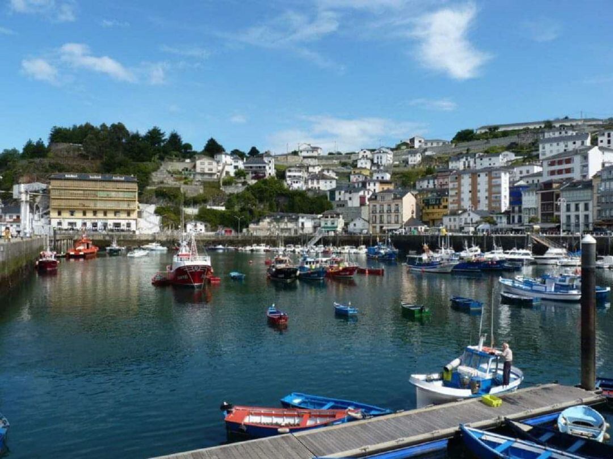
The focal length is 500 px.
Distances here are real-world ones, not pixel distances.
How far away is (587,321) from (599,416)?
3901mm

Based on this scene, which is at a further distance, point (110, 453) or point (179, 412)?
point (179, 412)

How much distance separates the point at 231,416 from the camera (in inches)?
590

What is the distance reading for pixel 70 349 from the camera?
24547mm

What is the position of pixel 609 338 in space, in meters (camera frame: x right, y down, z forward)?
(16.69, 6.01, 27.28)

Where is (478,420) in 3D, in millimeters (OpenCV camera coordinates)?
(4961, 5535, 14328)

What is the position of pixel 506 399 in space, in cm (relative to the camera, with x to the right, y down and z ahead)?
(640, 546, 1587)

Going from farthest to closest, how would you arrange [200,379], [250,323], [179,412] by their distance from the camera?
[250,323], [200,379], [179,412]

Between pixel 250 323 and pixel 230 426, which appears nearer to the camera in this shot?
pixel 230 426

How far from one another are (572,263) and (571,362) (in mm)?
44730

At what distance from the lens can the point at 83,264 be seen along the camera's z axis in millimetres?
70250

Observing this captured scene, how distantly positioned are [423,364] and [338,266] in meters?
34.5

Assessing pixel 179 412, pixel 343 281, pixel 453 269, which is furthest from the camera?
pixel 453 269

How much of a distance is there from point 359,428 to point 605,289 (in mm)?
34261

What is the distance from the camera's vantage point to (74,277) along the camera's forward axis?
54.5 meters

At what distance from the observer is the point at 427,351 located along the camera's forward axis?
24531 mm

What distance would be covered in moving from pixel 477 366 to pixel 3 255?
39921 mm

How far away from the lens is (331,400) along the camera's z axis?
52.9ft

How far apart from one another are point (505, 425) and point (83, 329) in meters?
23.7

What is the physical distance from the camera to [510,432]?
14203 millimetres

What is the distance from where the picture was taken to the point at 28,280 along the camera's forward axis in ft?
168

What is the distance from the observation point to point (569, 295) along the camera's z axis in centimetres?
3878
